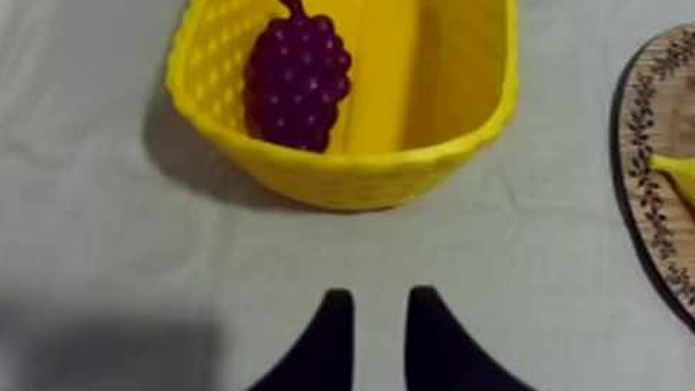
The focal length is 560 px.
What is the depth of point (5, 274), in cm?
36.2
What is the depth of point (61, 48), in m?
0.439
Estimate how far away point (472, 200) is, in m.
0.392
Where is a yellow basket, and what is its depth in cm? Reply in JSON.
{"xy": [359, 175], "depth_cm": 29.1}
